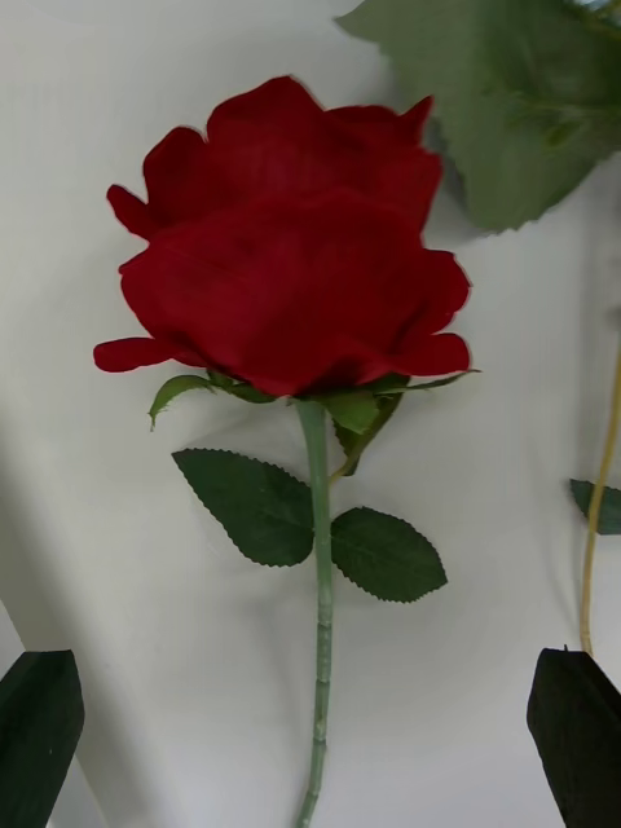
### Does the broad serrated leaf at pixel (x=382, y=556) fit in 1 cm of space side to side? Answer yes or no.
No.

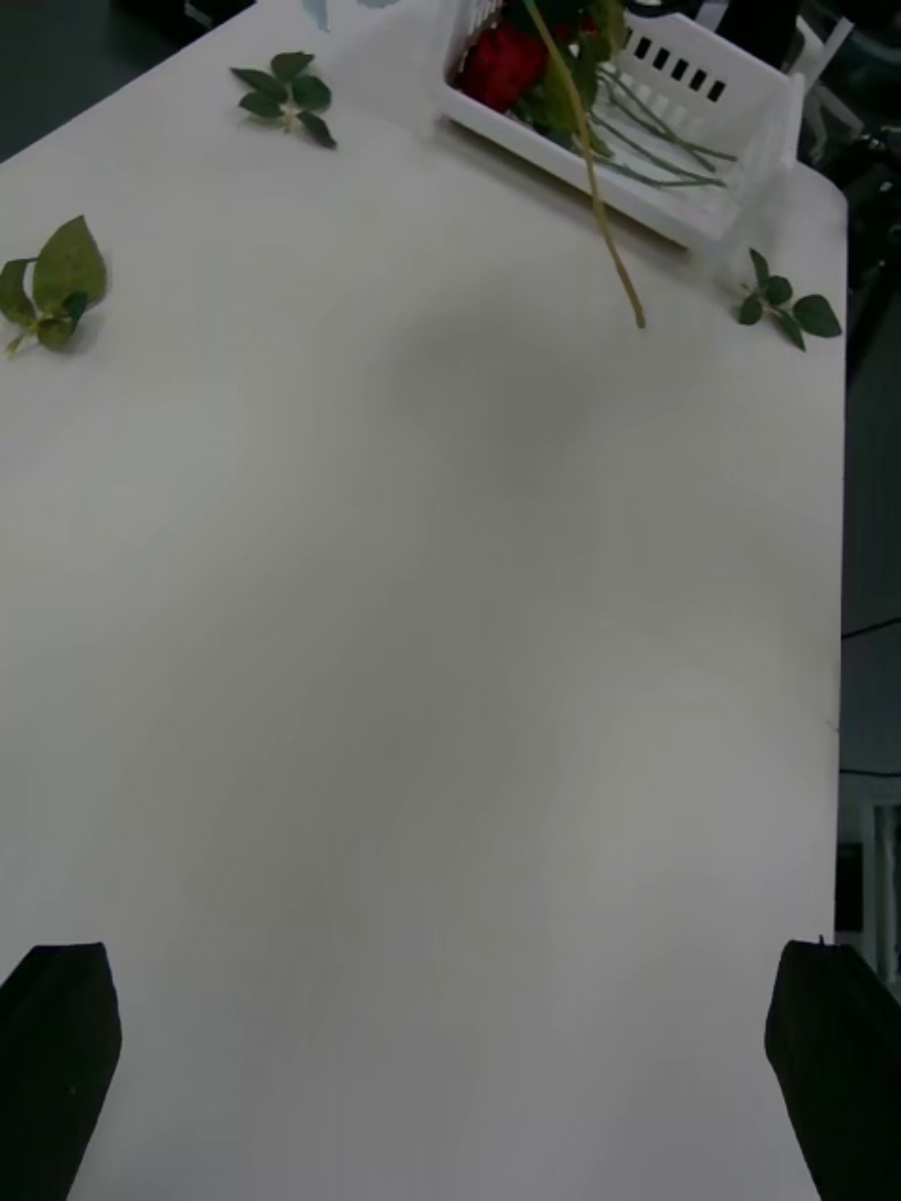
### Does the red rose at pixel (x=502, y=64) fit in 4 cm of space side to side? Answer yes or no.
No.

